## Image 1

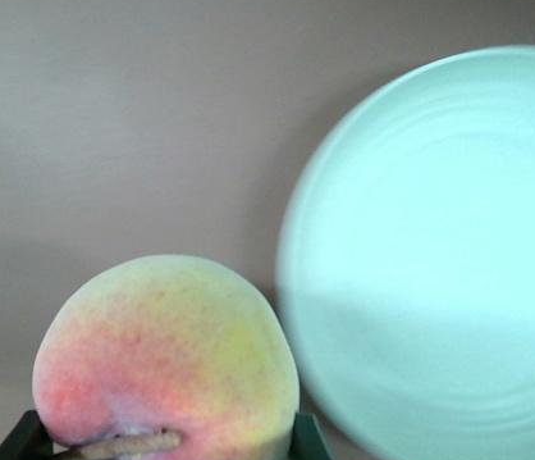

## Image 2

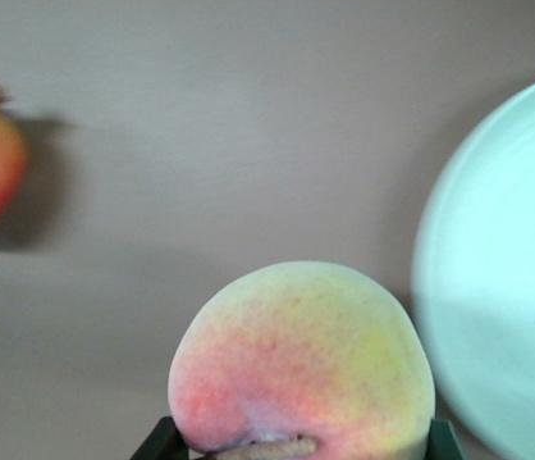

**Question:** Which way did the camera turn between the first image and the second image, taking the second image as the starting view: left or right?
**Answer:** right

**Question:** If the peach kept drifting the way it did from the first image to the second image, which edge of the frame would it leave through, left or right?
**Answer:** right

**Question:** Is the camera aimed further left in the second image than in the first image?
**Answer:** yes

